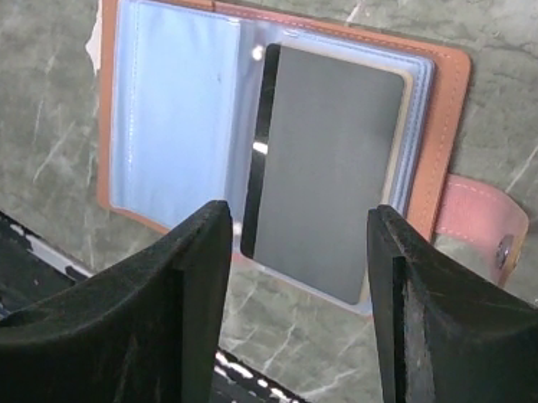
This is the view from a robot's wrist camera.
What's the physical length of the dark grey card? 8.4 cm
